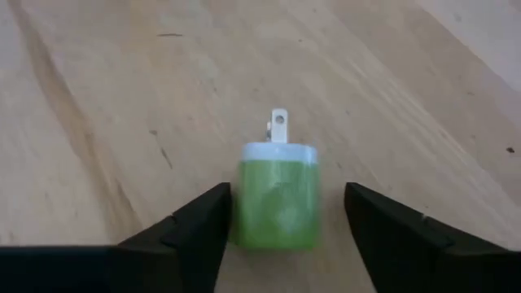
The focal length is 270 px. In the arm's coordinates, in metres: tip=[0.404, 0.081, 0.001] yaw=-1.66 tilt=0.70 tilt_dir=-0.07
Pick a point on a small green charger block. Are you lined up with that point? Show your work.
Small green charger block: at (277, 191)
Where the gripper would land if it went straight down: (286, 193)
Offset right in the image ≈ -0.005 m
Offset up in the image ≈ -0.002 m
Image right, in the arm's axes = (cos(yaw), sin(yaw)) = (cos(-1.66), sin(-1.66)) = (-0.089, -0.996)
Image up, in the arm's axes = (-sin(yaw), cos(yaw)) = (0.996, -0.089)
Move = offset right · image right + offset up · image up = -0.005 · (-0.089, -0.996) + (-0.002) · (0.996, -0.089) = (-0.002, 0.005) m
Goal = tip + move = (0.404, 0.081) + (-0.002, 0.005) = (0.402, 0.086) m
Distance to move = √((-0.002)² + 0.005²) = 0.005 m
Lined up (within 0.02 m)? 0.005 < 0.02, so yes
